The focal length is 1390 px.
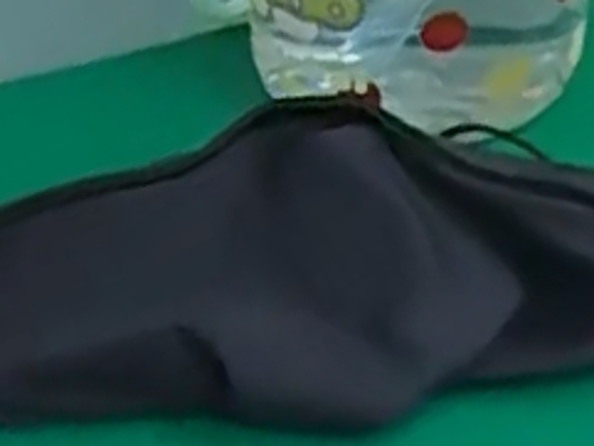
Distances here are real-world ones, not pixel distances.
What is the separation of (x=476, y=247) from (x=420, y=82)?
3.85 inches

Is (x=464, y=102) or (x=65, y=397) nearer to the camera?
(x=65, y=397)

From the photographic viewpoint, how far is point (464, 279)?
27.4cm

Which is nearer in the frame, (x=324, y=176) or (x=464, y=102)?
(x=324, y=176)

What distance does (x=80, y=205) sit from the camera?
0.908 feet

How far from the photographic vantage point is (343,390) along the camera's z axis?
0.856 feet

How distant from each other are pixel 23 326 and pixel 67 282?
0.49 inches

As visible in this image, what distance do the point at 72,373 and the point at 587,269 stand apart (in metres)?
0.098

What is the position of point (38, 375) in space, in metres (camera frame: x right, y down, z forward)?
(-0.050, 0.029, 0.263)

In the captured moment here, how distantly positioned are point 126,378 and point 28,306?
26 mm

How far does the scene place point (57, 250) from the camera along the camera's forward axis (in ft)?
0.893

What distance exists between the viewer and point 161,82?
1.295ft

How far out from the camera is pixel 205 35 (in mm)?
390

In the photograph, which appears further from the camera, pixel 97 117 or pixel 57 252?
pixel 97 117

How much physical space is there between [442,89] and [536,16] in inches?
1.14

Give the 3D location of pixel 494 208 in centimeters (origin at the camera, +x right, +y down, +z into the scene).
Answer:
(3.8, -0.3, 27.9)

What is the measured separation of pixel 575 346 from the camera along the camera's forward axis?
10.58 inches

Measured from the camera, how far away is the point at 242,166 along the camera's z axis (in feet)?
0.923

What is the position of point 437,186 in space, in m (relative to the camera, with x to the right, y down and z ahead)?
(0.028, -0.007, 0.284)

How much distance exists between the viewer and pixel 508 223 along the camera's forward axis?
277mm
